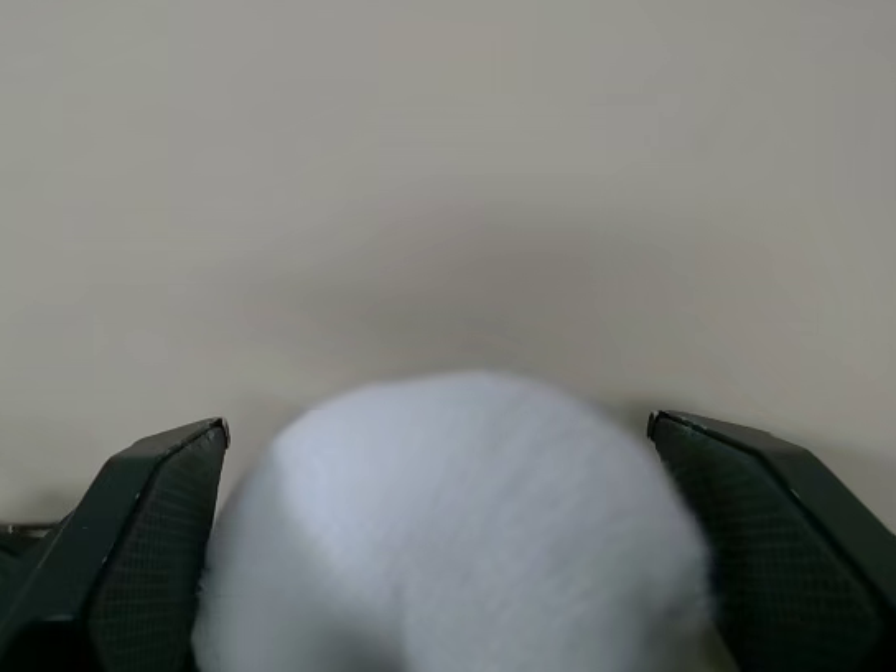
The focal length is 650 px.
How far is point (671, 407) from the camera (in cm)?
9.9
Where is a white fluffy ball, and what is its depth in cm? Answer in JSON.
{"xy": [452, 565], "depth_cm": 6.9}
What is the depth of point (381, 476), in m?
0.076
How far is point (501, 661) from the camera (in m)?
0.064
